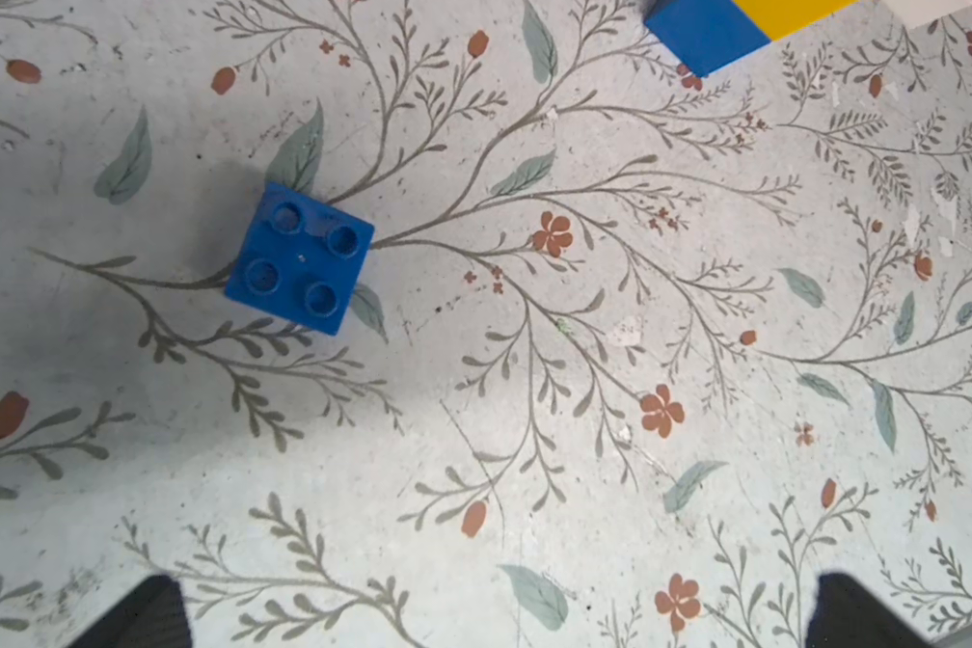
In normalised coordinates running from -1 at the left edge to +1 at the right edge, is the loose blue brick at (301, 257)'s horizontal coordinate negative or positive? negative
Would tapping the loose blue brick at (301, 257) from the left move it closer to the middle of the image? yes
